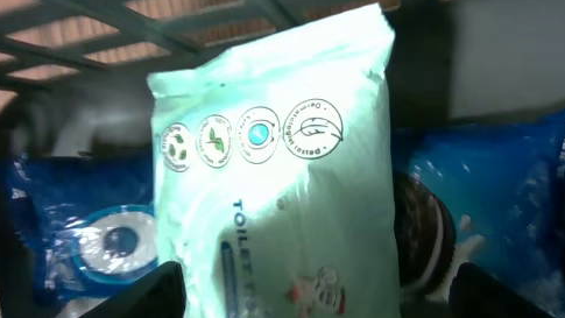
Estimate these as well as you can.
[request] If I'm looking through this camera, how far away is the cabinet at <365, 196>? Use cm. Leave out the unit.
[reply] not in frame
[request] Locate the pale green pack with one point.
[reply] <277, 174>
